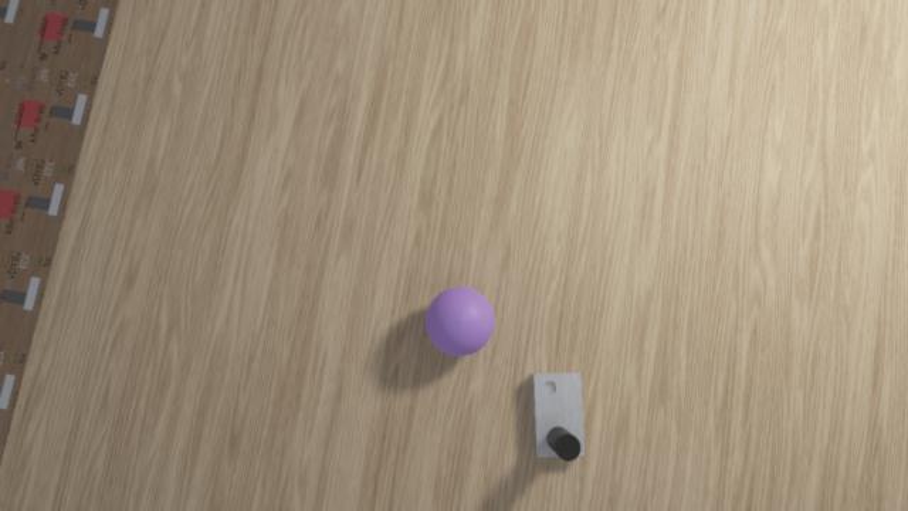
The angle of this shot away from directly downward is 8 degrees.
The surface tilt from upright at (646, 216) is 90 degrees.
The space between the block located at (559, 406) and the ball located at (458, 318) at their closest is 5.6 cm.
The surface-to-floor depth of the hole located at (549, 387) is 0.4 cm.
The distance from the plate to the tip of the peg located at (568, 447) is 5.0 cm.
